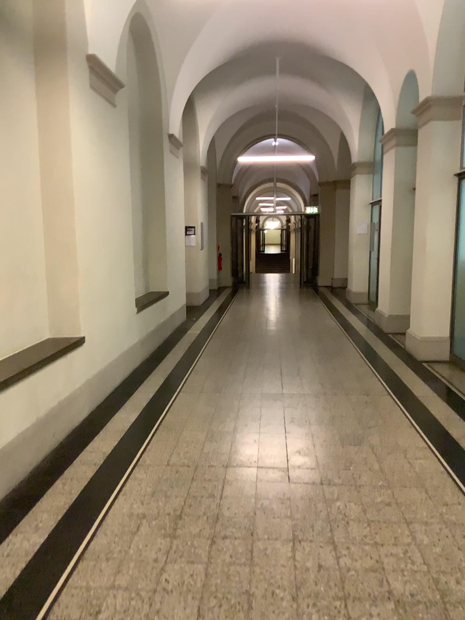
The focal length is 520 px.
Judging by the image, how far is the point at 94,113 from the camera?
14.9ft

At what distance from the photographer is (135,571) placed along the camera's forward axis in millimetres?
2320

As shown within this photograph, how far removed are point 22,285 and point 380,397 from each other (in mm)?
3192

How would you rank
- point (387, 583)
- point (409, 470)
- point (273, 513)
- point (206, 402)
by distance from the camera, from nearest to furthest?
point (387, 583)
point (273, 513)
point (409, 470)
point (206, 402)

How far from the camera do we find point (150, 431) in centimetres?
397

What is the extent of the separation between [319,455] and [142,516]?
1313 millimetres

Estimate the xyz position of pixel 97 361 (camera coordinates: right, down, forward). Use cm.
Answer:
(-120, 51, 460)

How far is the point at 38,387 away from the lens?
3459mm

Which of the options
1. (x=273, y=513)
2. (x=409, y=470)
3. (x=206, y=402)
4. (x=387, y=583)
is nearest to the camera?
(x=387, y=583)

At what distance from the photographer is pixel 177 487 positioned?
10.1 ft

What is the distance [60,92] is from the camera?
4.11 meters

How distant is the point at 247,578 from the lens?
2268mm

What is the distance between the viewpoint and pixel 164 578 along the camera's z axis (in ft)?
7.46

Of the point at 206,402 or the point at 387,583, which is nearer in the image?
the point at 387,583

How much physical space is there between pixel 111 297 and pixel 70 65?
2023 mm

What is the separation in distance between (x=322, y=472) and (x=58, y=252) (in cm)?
264

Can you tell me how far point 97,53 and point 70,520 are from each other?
12.7ft

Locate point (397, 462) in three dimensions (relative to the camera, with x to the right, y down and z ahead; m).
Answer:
(1.10, 1.05, 3.41)

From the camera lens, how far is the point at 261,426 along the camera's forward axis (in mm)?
4051

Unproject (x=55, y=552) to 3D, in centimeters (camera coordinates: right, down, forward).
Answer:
(-84, 119, 246)

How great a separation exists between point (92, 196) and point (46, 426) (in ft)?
6.56

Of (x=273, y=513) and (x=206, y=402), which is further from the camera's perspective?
(x=206, y=402)

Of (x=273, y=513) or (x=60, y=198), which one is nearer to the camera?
(x=273, y=513)
